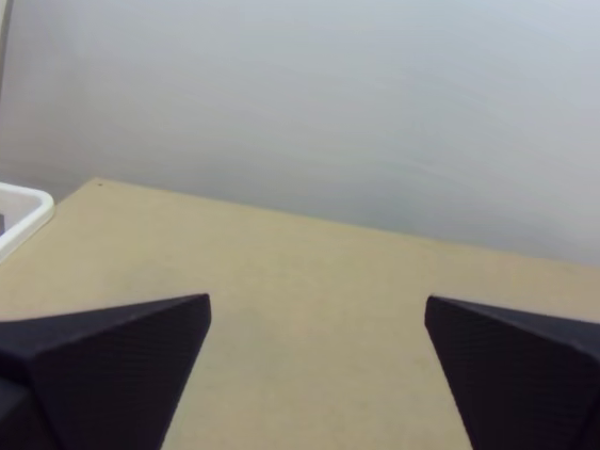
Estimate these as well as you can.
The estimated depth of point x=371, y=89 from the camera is 62.3 centimetres.
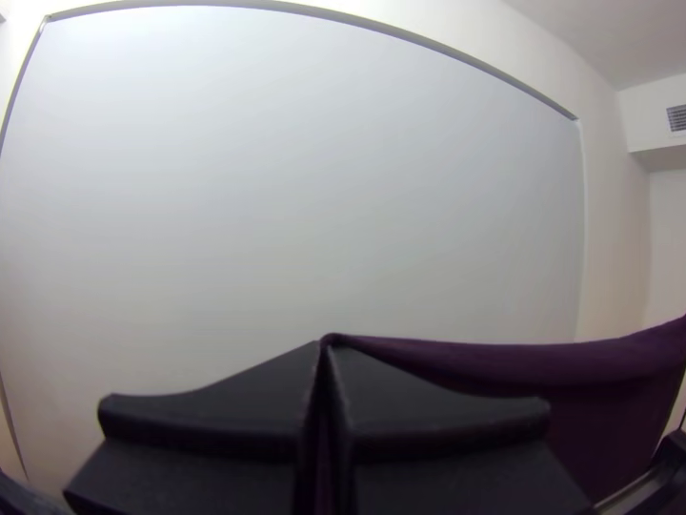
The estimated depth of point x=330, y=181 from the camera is 52.1 centimetres.
